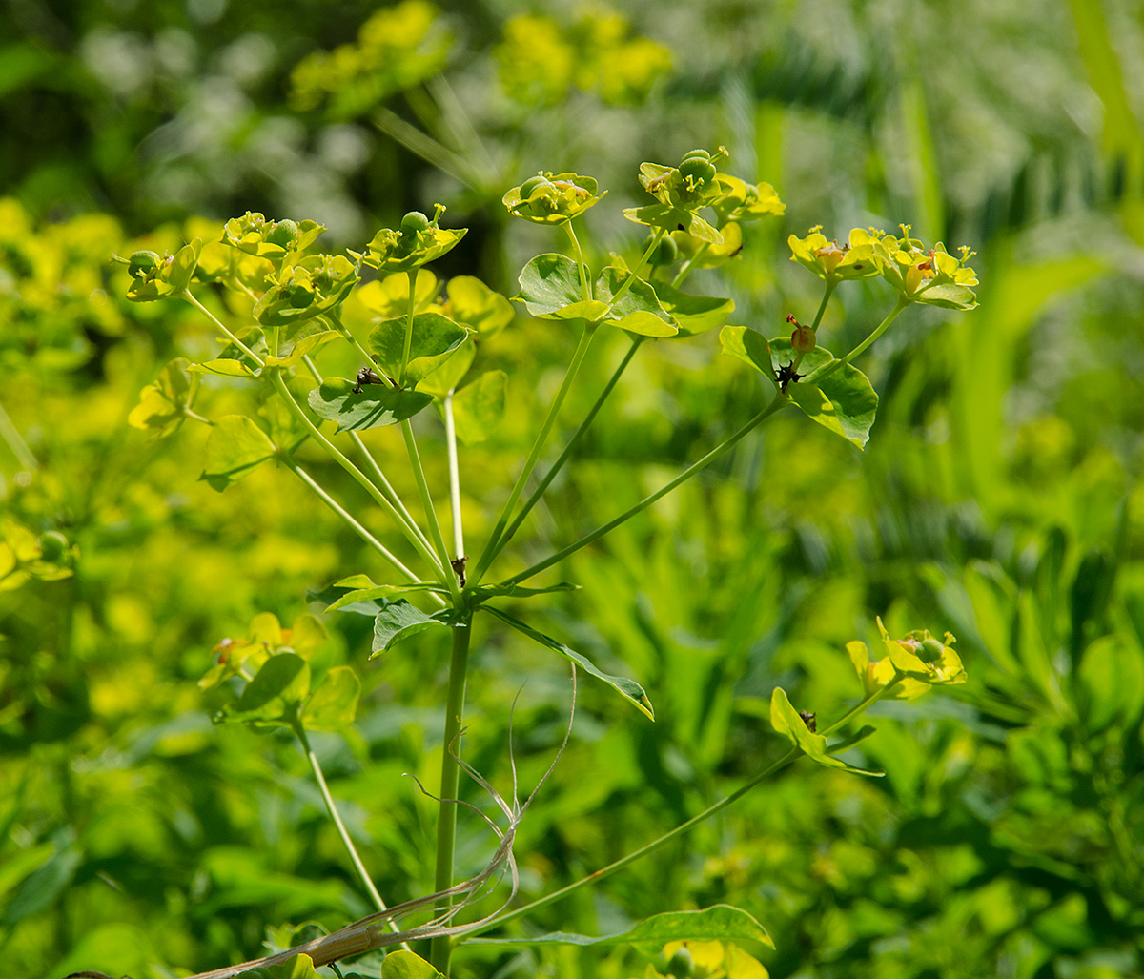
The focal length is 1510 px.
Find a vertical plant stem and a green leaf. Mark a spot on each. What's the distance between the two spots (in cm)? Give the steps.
Vertical plant stem: at (536, 451), depth ≈ 19.1 cm
Green leaf: at (663, 930), depth ≈ 18.2 cm
Difference across the image ≈ 6.0 cm
Depth difference = 19.1 − 18.2 = 0.9 cm
Total distance = √(difference across the image² + depth difference²) = √(6.0² + 0.9²) = 6.1 cm
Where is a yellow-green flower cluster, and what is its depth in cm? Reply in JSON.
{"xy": [890, 265], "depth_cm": 18.6}
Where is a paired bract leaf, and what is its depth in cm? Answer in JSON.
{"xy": [582, 662], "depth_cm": 17.4}
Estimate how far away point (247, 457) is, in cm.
19.9
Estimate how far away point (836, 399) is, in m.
0.186
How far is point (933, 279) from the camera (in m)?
0.186
